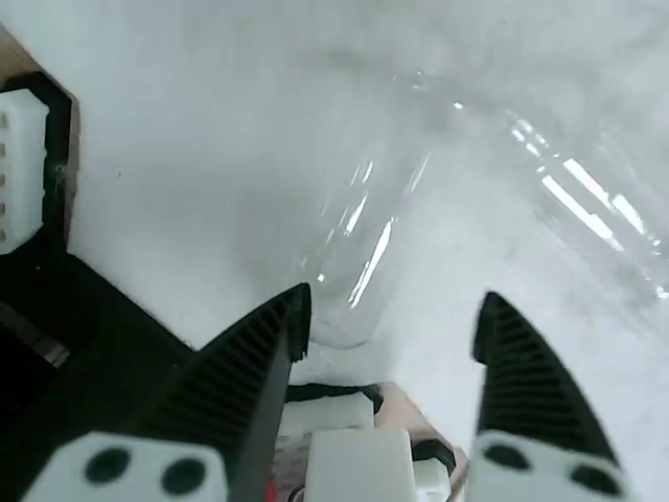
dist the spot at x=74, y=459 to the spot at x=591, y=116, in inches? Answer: 6.8 inches
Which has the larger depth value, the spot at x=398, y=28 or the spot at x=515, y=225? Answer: the spot at x=515, y=225
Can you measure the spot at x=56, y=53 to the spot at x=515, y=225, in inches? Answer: 7.6 inches
